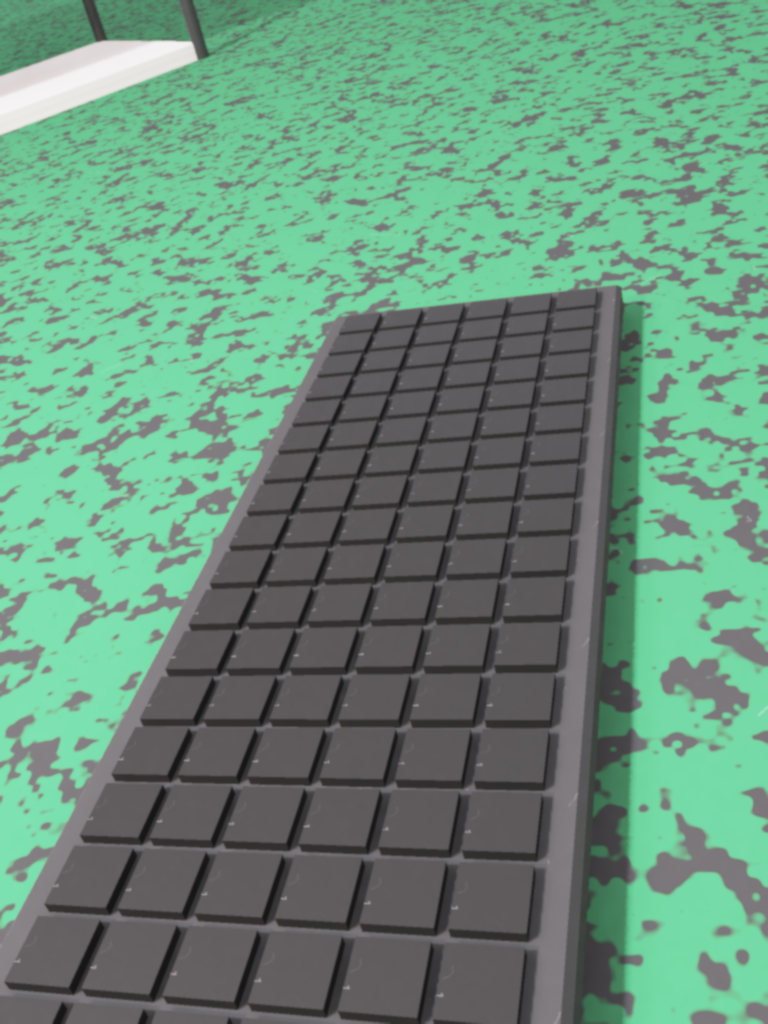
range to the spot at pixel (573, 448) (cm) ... 35
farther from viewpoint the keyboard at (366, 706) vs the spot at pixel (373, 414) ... spot at pixel (373, 414)
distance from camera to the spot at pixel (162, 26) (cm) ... 147
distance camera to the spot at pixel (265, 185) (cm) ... 73
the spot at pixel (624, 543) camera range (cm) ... 33
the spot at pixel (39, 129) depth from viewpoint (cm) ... 107
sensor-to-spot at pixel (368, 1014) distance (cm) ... 20
